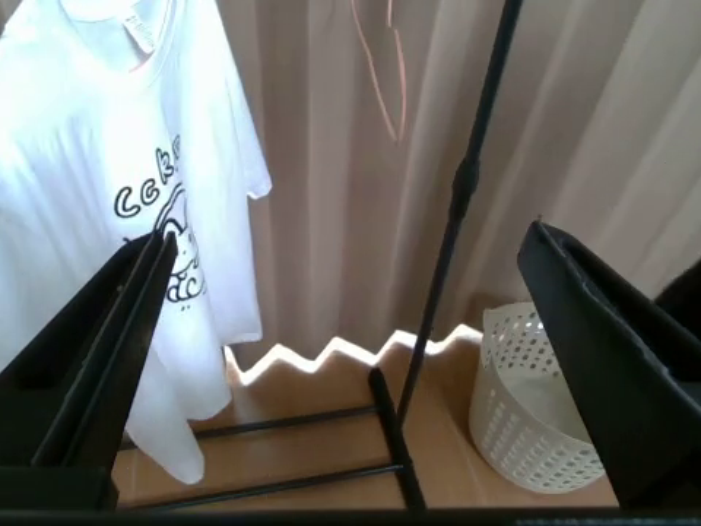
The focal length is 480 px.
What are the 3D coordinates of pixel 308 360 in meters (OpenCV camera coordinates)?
(-0.125, 0.283, 1.407)

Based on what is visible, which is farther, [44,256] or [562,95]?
[562,95]

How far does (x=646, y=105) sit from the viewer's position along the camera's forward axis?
3.426ft

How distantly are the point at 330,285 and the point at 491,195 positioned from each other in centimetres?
43.9

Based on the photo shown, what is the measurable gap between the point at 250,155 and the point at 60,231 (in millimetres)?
416

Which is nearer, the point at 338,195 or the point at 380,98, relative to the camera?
the point at 380,98

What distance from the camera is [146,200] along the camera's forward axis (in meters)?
0.565

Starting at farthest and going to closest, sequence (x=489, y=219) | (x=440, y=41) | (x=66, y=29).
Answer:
(x=489, y=219) → (x=440, y=41) → (x=66, y=29)

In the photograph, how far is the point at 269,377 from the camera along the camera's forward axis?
1.369 metres

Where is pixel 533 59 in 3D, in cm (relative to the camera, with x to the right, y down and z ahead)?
(33.1, -37.2, 89.6)

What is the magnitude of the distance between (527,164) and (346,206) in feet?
1.340

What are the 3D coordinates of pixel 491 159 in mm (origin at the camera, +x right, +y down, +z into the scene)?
(298, -221, 1051)

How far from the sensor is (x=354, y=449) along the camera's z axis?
1234 millimetres

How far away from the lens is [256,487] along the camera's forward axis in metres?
1.131

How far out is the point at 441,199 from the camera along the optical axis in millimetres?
1135

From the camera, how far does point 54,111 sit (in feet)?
1.301

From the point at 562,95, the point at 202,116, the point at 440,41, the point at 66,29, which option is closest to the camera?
the point at 66,29

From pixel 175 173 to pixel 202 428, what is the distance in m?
0.837

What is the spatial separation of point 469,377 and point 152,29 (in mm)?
1242

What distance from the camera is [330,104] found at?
849 mm

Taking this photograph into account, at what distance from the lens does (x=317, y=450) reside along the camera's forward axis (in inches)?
48.13

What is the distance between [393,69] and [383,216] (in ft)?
1.077

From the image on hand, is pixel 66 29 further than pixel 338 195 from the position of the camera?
No
